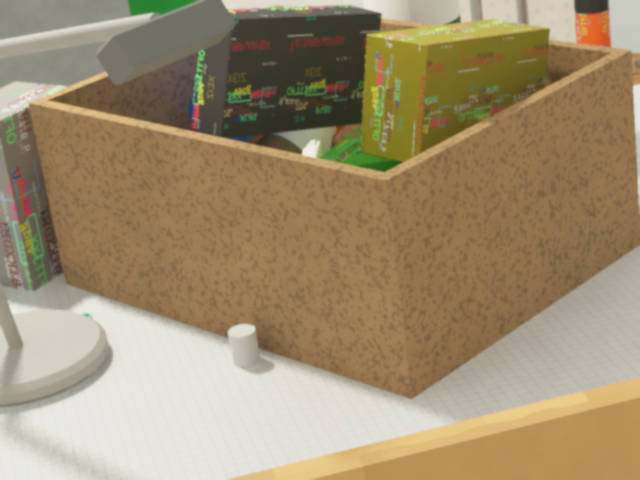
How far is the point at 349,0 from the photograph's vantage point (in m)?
2.875

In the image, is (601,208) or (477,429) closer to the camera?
(477,429)

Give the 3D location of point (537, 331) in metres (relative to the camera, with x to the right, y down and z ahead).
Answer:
(0.166, 0.070, 1.218)

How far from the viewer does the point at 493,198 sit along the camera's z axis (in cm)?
117.3

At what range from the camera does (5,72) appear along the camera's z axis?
3566 mm

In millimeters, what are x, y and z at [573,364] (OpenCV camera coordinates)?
(185, 91, 1164)

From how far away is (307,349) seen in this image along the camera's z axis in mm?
1209

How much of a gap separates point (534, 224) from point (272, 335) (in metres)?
0.218

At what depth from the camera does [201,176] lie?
1218 millimetres

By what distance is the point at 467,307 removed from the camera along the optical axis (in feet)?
3.855

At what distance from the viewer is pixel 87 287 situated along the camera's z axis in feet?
4.559

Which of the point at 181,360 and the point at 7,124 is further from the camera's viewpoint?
the point at 7,124

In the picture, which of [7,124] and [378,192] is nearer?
[378,192]

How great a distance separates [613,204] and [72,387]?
456 millimetres

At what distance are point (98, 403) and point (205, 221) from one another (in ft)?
0.531

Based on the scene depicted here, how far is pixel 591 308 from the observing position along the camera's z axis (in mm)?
1242

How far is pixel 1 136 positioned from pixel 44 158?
0.040 m

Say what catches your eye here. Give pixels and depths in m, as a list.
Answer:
- box (284, 71): 1.270 m
